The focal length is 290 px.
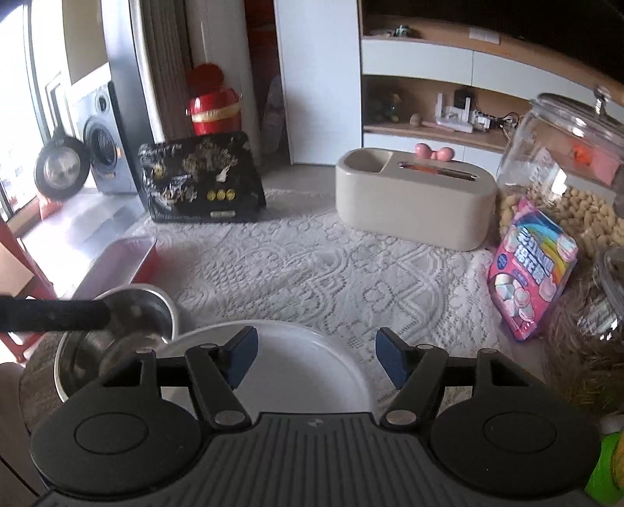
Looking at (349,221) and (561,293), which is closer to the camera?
(561,293)

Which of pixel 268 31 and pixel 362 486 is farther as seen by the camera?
pixel 268 31

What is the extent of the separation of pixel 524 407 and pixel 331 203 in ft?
1.65

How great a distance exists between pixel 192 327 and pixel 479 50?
1653 millimetres

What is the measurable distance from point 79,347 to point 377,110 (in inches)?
67.75

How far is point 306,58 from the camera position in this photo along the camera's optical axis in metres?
1.29

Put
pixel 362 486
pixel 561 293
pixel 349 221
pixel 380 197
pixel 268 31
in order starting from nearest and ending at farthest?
pixel 362 486 < pixel 561 293 < pixel 380 197 < pixel 349 221 < pixel 268 31

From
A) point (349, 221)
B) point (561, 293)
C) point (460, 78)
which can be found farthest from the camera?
point (460, 78)

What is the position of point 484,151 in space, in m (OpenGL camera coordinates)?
(0.926, 0.605, -1.312)

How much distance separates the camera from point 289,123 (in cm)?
159.9

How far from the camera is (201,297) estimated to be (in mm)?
369

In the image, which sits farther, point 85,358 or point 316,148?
point 316,148

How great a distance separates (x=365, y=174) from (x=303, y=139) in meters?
1.41

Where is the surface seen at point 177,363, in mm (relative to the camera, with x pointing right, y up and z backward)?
(-45, -33, -83)

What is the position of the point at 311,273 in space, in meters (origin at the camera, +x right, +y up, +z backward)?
(-0.006, -0.015, -0.391)

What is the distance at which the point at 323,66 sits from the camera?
1.30 metres

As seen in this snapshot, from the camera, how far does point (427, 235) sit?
1.320 ft

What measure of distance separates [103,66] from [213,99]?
91.4cm

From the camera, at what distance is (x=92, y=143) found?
156.4 cm

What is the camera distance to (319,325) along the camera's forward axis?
324mm

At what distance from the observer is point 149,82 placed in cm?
109.8

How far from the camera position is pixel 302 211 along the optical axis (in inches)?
20.26

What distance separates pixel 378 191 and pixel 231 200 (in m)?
0.24
